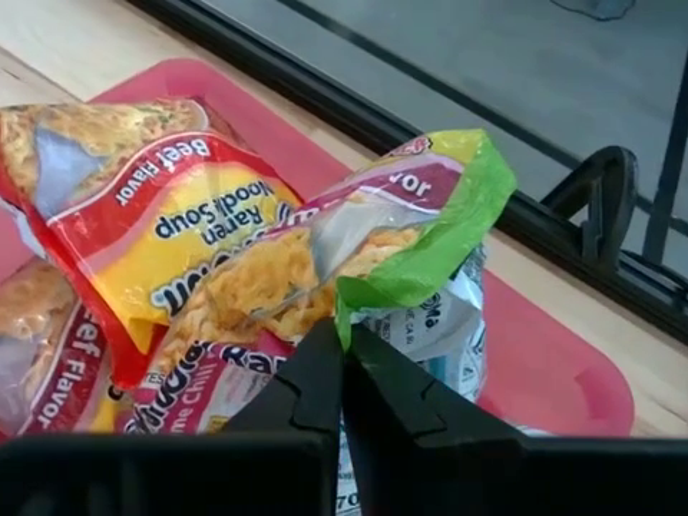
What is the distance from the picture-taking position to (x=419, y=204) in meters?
0.12

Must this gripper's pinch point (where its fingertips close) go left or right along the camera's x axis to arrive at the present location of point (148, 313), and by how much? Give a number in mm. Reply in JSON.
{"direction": "left", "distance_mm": 61}

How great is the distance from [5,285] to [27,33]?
222mm

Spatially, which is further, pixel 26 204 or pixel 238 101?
pixel 238 101

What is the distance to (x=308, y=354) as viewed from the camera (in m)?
0.08

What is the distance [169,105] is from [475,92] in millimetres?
1903

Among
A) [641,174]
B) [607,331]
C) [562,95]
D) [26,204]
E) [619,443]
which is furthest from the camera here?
[562,95]

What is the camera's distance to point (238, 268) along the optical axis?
0.419ft

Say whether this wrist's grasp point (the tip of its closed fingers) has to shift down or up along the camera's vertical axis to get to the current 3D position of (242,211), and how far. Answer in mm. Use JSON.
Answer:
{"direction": "up", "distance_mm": 38}

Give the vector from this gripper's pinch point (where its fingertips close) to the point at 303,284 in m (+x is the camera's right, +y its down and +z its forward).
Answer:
(-0.010, -0.012, 0.004)

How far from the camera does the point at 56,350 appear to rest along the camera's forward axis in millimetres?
151

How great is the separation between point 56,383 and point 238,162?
114mm

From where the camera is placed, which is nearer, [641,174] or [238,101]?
[238,101]

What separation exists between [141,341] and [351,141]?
22.4 cm

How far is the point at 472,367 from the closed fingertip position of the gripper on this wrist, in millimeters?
37

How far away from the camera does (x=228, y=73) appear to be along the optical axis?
32.3 centimetres

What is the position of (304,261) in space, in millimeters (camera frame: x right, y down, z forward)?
(-10, 1, 116)

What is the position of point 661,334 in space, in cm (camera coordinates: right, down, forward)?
(19.4, 4.7, 30.6)

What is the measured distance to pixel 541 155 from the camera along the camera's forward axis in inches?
71.45

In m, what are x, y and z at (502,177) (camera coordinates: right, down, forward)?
(0.041, -0.021, 0.127)

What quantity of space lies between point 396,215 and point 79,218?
10.1cm

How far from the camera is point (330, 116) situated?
1.055 ft

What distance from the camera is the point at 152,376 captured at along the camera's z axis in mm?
130

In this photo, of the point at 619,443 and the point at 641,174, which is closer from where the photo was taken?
the point at 619,443

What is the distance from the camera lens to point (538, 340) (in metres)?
0.23

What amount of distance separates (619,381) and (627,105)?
7.698 feet

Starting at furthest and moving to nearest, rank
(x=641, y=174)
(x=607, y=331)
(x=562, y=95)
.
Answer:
(x=562, y=95) > (x=641, y=174) > (x=607, y=331)
